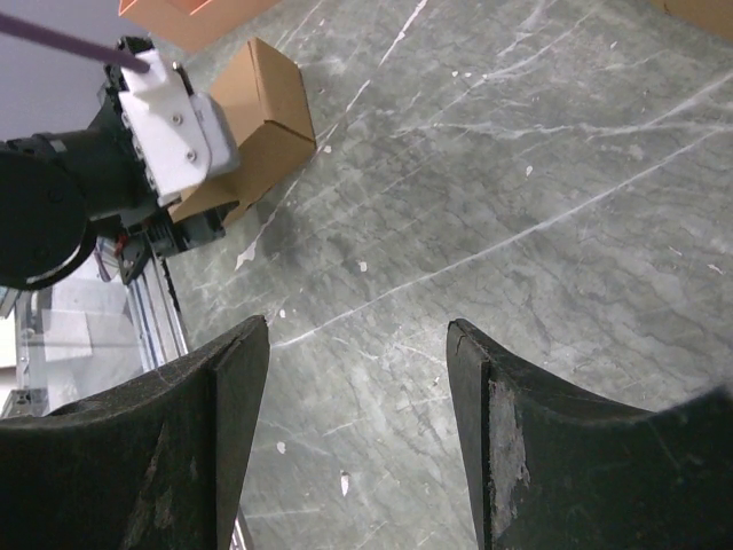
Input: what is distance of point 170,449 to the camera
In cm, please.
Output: about 7.4 centimeters
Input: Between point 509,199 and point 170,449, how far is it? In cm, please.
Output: about 22.9 centimeters
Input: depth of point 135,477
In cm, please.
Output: about 6.3 centimeters
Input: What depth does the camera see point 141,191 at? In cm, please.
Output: about 27.7 centimeters
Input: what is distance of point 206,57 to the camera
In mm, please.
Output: about 546 millimeters
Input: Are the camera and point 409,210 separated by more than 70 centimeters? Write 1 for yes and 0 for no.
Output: 0
